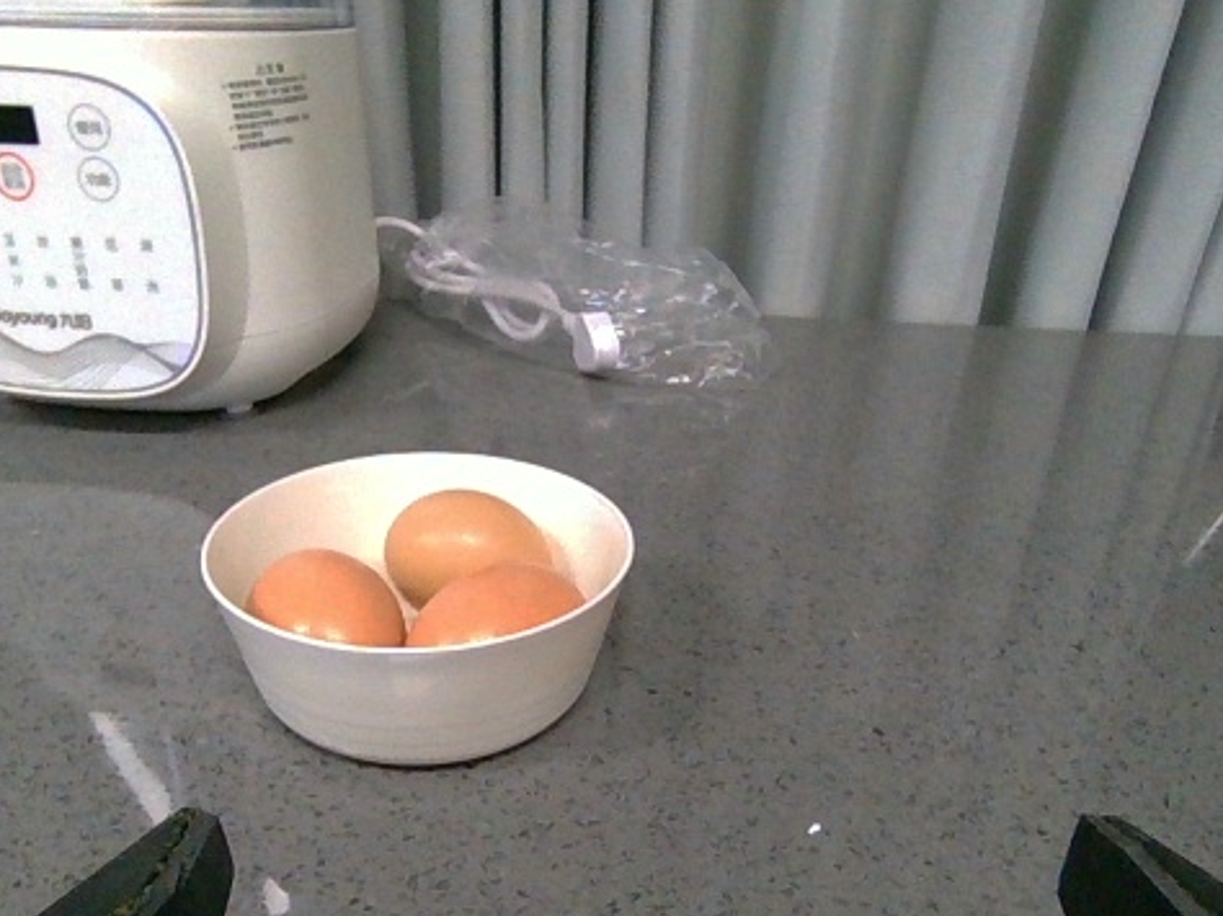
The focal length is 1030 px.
> Is the width of the bowl seen at (447, 703) above 4.7 cm?
Yes.
> What is the depth value of the egg seen at (316, 592)?
Roughly 27 cm.
> Guess how far the bowl seen at (447, 703) is from the lens.
Roughly 25 cm.
